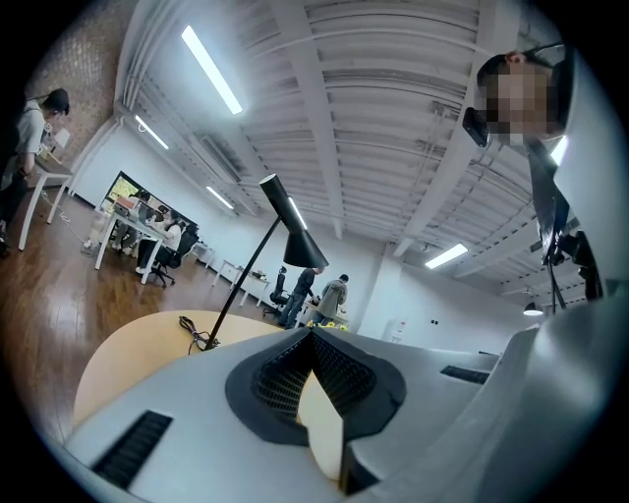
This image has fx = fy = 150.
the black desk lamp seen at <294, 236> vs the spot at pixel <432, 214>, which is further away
The spot at pixel <432, 214>.
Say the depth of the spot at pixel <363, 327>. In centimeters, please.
About 319.5 cm.
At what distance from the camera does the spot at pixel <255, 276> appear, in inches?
About 129.0 in.
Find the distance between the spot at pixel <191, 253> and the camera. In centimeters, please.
About 365.4 cm.
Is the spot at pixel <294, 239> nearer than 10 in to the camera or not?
No.
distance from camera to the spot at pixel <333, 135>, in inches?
About 68.2 in.
